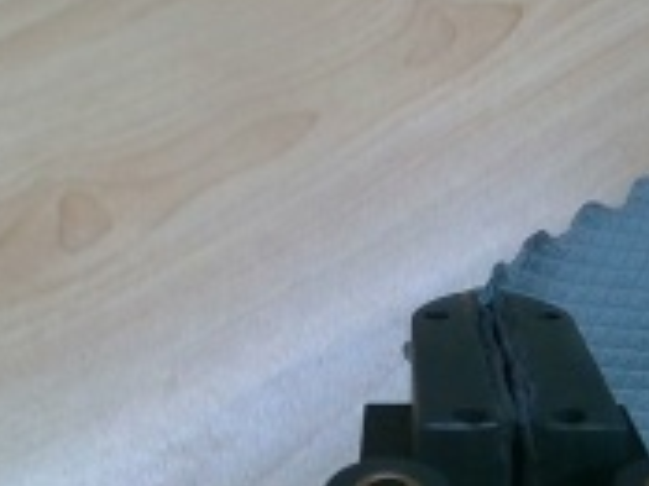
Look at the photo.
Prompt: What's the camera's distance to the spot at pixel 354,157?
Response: 19.0 cm or so.

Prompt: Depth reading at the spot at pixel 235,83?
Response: 20.1 cm from the camera.

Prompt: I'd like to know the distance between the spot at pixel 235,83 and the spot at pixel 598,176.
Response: Close to 9.0 cm.

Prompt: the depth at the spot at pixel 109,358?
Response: Approximately 16.2 cm.

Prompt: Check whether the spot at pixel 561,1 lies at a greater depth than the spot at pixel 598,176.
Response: yes

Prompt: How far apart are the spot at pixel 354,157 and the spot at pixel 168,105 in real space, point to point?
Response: Somewhere around 4.5 cm.

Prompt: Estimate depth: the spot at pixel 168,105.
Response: It's 19.7 cm away.

